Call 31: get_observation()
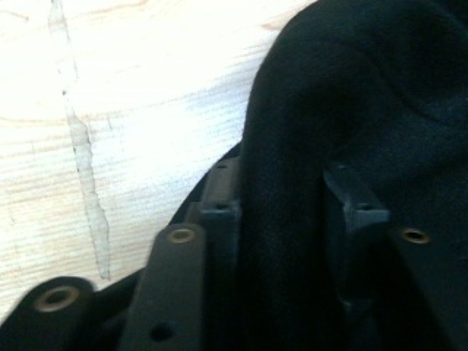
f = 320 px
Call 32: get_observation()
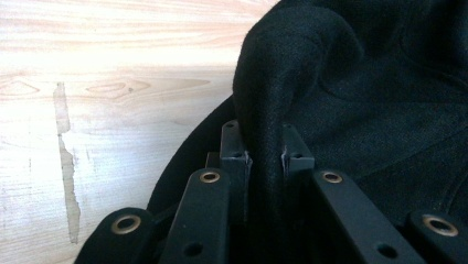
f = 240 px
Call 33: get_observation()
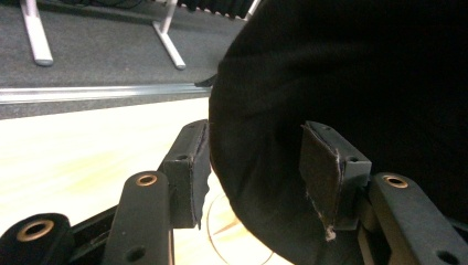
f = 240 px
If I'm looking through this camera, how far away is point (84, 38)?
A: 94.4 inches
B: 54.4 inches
B
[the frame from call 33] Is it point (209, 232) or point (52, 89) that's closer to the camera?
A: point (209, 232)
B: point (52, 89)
A
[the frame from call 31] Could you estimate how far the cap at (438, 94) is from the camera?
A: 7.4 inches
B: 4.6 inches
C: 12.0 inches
B
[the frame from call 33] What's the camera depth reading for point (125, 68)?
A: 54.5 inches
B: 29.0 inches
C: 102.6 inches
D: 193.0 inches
A
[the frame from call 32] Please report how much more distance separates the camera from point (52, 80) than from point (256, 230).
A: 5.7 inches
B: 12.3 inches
A
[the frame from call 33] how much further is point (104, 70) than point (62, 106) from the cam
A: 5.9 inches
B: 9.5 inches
B
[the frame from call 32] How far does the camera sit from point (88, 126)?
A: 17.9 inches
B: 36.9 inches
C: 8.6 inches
C
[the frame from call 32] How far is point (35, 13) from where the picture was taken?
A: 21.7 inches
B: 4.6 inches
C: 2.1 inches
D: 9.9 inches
D
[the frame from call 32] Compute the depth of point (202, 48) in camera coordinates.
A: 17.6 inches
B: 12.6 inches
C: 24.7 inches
B
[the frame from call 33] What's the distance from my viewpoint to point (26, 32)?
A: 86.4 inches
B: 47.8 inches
B
